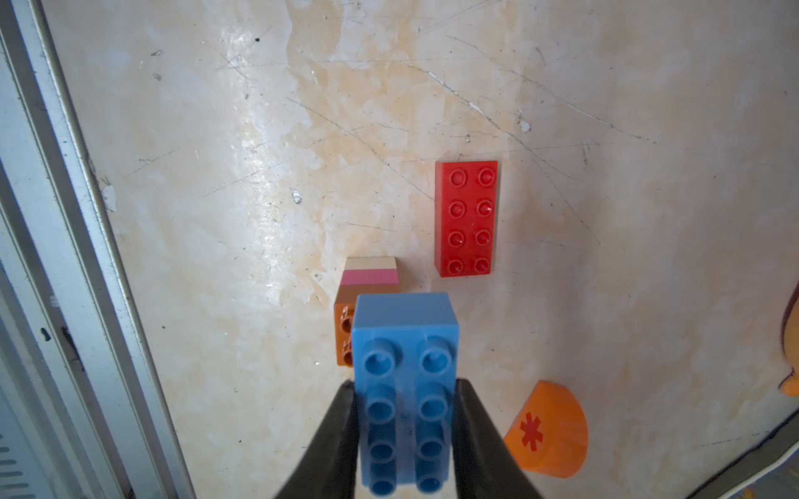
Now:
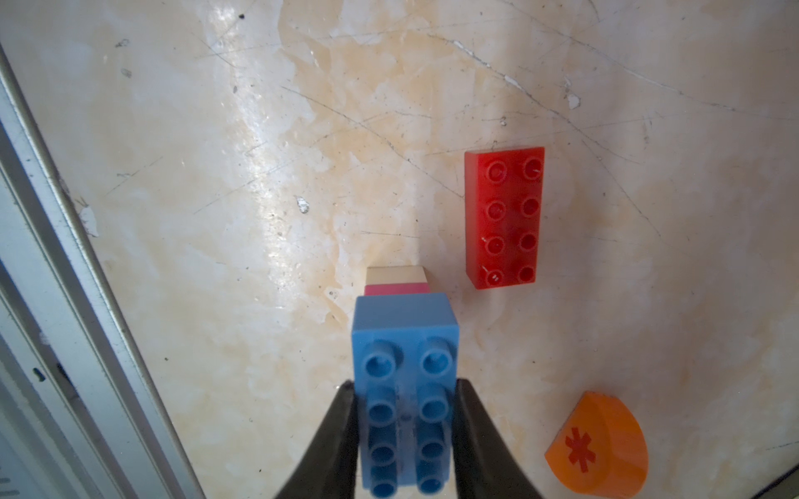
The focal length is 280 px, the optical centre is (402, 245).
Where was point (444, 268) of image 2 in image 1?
[415, 260]
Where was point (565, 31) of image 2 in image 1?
[517, 71]
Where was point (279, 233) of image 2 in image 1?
[274, 220]
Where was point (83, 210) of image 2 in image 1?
[105, 187]
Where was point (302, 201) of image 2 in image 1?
[296, 193]
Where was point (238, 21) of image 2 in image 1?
[254, 43]
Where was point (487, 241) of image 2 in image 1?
[449, 235]
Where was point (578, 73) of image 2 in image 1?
[529, 104]
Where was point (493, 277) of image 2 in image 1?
[454, 267]
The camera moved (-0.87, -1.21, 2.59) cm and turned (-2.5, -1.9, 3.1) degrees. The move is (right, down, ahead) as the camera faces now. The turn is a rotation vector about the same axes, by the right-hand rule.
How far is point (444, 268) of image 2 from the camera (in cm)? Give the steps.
Same point in image 1: (415, 260)
Lens distortion: small
With the camera's turn undone = (415, 260) rotated by (2.5, 1.9, -3.1) degrees = (425, 247)
Disparity in y = 247 - 268 = -21 px
Pixels from centre = 247 - 245 = 2 px
Depth = (focal length * move down - pixels from centre * move ahead) / disparity = (280 * (-1.21) - 2 * 2.59) / (-21) = (-338.8 - 5.18) / (-21) = -343.98 / (-21) = 16.4 cm
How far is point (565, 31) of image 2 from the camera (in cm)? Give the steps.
Same point in image 1: (517, 71)
Lens distortion: small, but non-square pixels can throw off triangulation
Depth by eye: about 12.8 cm
